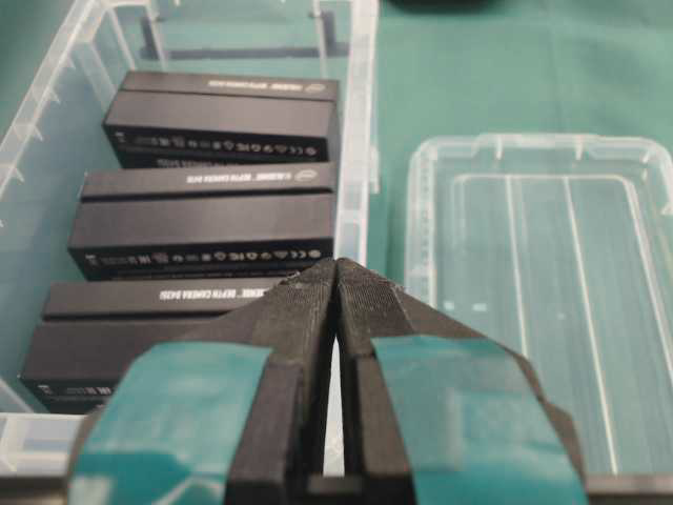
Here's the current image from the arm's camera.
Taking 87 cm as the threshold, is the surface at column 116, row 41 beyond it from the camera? no
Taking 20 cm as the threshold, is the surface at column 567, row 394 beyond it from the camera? yes
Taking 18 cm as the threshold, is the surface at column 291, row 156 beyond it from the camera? yes
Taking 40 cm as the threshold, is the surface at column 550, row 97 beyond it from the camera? yes
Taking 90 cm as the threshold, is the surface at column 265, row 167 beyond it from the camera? no
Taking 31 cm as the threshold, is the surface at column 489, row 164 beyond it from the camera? yes
